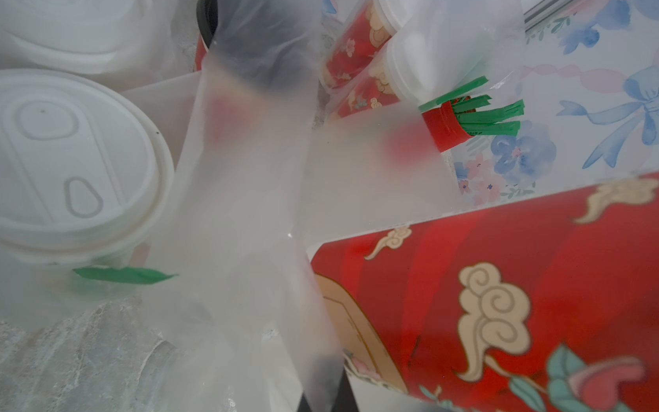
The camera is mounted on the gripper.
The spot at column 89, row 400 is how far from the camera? Looks like 0.226 m.
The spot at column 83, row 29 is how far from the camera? Looks like 0.138 m.
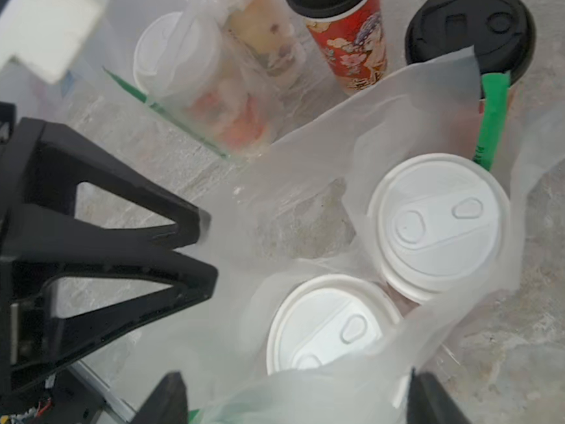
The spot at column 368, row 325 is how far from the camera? Looks like 0.263 m.
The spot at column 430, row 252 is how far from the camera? Looks like 0.263 m.
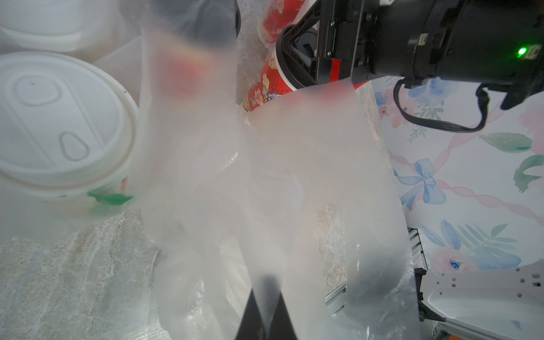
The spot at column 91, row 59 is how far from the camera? Looks like 0.141 m.
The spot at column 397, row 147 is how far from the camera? Looks like 0.711 m.
